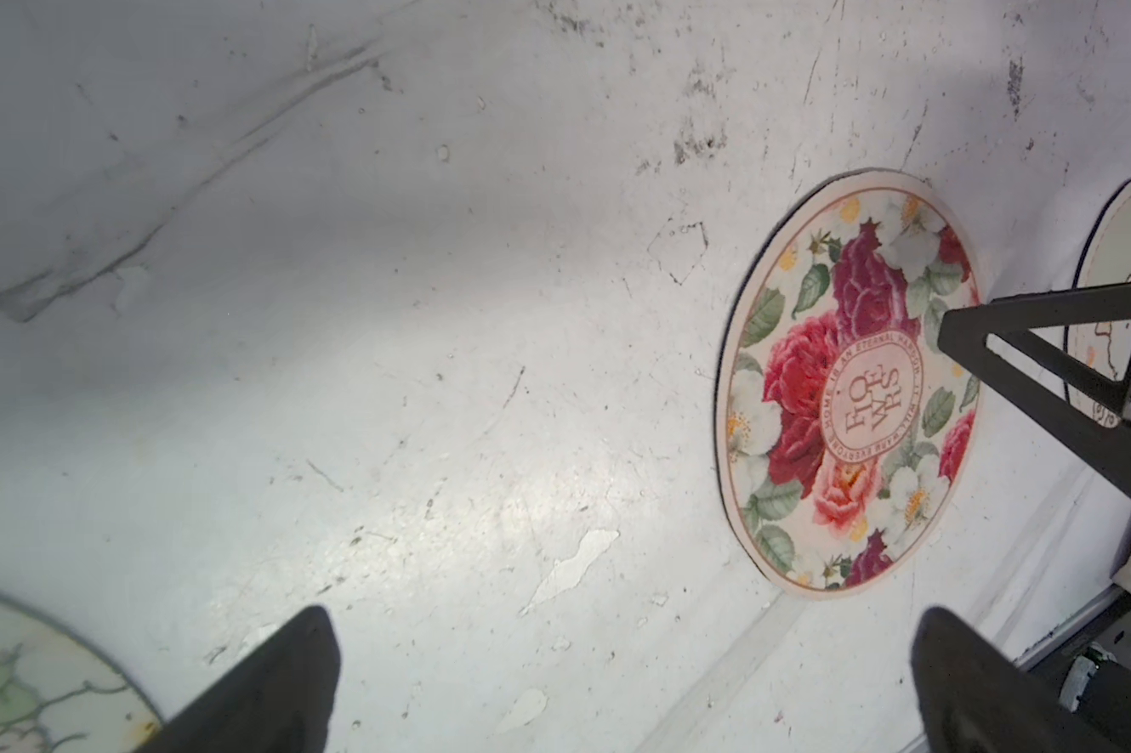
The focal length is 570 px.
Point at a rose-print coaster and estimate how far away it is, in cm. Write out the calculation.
Pixel: (842, 399)
Opposite edges: (847, 175), (847, 591)
Size in the image = 591 - 175 = 416 px
Physical size ≈ 17.8 cm
Distance from the camera = focal length · physical size / size in the image = 570 · 17.8 / 416 = 24.4 cm
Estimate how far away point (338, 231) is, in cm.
14.8
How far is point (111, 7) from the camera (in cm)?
12.1
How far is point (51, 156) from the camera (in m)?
0.120
